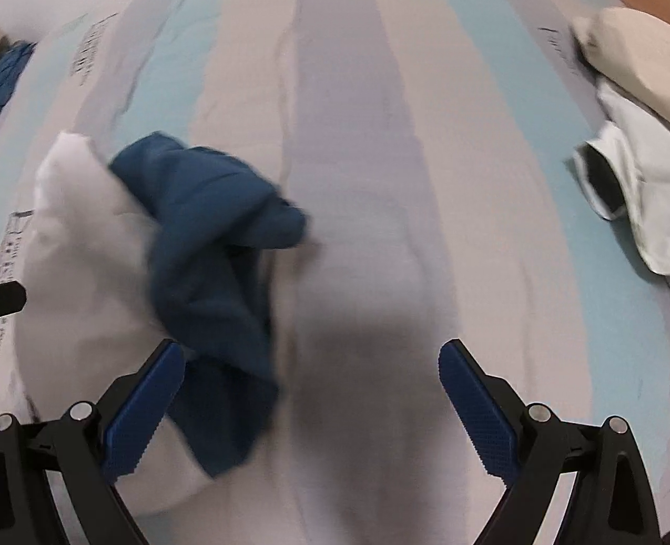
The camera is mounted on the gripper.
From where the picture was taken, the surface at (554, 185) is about 13.8 inches away.
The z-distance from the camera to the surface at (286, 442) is 10.4 inches.
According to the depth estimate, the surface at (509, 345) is 11.2 inches from the camera.
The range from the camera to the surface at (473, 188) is 13.7 inches.
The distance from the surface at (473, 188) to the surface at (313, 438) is 12.6 inches.
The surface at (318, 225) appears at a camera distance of 13.0 inches.
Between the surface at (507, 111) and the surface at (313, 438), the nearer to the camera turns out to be the surface at (313, 438).
